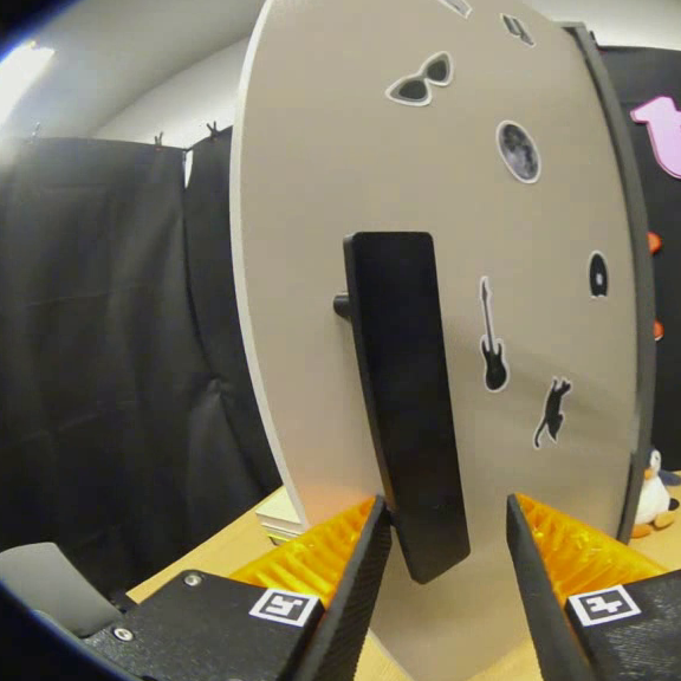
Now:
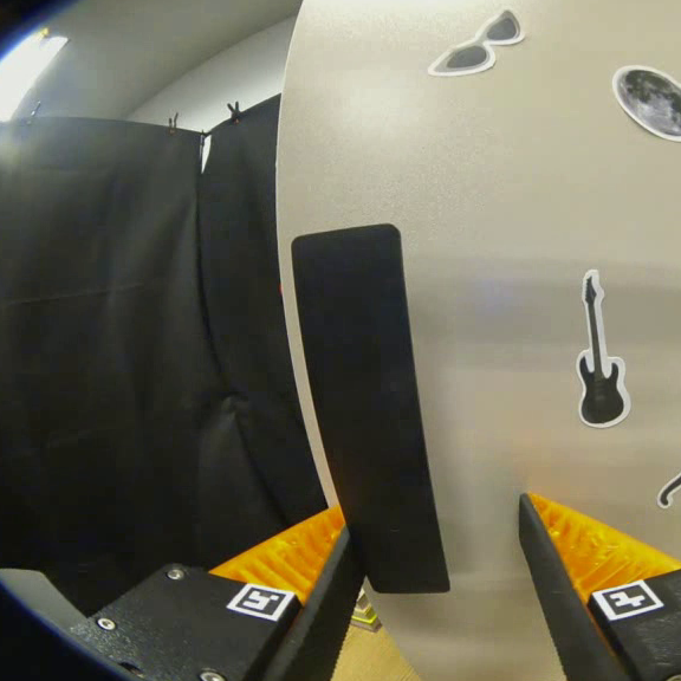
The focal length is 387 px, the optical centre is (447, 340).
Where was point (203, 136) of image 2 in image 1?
[185, 152]
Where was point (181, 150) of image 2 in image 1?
[167, 166]
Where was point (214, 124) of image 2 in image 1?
[194, 141]
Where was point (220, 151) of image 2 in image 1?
[201, 167]
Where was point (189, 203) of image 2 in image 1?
[176, 214]
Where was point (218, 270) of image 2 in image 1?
[203, 271]
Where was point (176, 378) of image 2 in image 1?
[170, 366]
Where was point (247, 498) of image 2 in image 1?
[231, 469]
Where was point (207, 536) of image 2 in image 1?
[197, 505]
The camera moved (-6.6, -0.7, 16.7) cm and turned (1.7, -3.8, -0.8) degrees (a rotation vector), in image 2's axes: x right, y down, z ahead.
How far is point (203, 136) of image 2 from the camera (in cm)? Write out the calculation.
Same point in image 1: (185, 152)
Lens distortion: too large to triangulate
Depth ≈ 87.3 cm
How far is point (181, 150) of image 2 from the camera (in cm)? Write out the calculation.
Same point in image 1: (167, 166)
Lens distortion: too large to triangulate
Depth ≈ 81.9 cm
